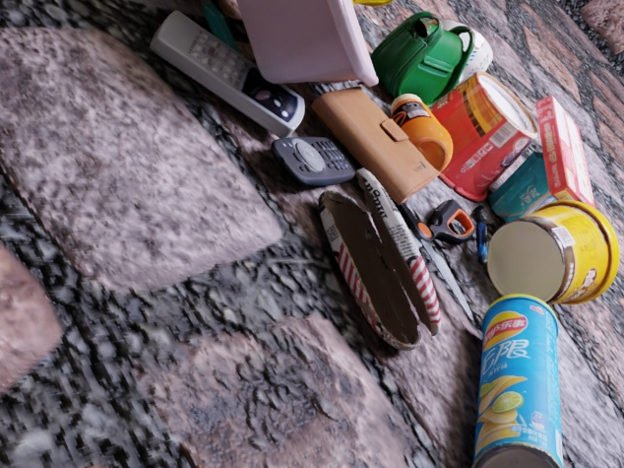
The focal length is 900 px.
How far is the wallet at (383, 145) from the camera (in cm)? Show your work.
Edges: (331, 91), (419, 191)
True size ≈ 13.5 cm
Apparent size = √((419 − 331)² + (191 − 91)²) = 133 px
Distance from the camera = focal length × true size ÷ apparent size = 900 × 13.5 ÷ 133 = 91.4 cm
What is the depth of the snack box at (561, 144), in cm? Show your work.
Edges: (552, 95), (571, 200)
True size ≈ 12.9 cm
Apparent size = √((571 − 552)² + (200 − 95)²) = 107 px
Distance from the camera = focal length × true size ÷ apparent size = 900 × 12.9 ÷ 107 = 108.5 cm
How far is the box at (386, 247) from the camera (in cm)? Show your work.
Edges: (331, 190), (411, 349)
True size ≈ 14.9 cm
Apparent size = √((411 − 331)² + (349 − 190)²) = 178 px
Distance from the camera = focal length × true size ÷ apparent size = 900 × 14.9 ÷ 178 = 75.3 cm
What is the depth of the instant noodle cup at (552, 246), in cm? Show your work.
Edges: (487, 253), (619, 252)
True size ≈ 14.4 cm
Apparent size = √((619 − 487)² + (253 − 252)²) = 132 px
Distance from the camera = focal length × true size ÷ apparent size = 900 × 14.4 ÷ 132 = 98.2 cm
